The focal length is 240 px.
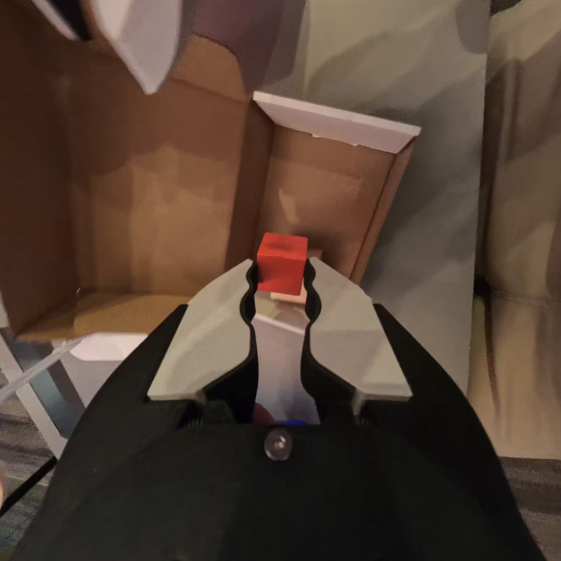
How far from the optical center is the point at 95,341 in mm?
347

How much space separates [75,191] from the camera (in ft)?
0.48

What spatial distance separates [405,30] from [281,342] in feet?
0.92

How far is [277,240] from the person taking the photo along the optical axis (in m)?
0.13

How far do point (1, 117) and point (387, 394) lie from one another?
188 mm

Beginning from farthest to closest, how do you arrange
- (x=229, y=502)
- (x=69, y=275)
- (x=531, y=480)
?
(x=531, y=480), (x=69, y=275), (x=229, y=502)

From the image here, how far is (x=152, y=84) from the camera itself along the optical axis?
7.7cm

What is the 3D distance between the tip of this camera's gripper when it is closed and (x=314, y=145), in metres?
0.12

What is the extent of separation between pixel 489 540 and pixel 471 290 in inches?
8.43

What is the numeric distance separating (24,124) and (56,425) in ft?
1.97

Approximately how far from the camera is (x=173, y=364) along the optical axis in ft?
0.23

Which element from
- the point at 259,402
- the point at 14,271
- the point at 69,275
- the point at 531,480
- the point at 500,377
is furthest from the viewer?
the point at 531,480

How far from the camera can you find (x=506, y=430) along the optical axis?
251 millimetres

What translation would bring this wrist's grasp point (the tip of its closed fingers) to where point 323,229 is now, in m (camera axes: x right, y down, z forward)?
(0.040, -0.037, 0.075)

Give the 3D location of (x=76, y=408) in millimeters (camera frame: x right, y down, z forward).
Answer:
(-371, 233, 428)

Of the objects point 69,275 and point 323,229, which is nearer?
point 69,275

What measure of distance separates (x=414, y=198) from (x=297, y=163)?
10.2cm

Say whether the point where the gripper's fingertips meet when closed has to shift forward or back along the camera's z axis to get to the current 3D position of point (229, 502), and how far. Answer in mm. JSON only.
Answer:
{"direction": "back", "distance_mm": 101}

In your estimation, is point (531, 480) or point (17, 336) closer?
point (17, 336)

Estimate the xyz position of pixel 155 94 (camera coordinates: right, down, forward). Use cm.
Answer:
(-7.3, -10.9, 13.7)

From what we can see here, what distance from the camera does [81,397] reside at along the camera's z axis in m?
0.41

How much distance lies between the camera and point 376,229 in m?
0.17

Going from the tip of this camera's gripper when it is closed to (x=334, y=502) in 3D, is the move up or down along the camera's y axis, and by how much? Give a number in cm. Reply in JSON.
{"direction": "down", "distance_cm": 5.0}

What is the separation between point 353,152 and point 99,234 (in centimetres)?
19.9

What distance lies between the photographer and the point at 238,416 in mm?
212

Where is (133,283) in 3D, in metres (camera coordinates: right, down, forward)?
(-0.112, 0.002, 0.179)

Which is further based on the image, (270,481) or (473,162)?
(473,162)
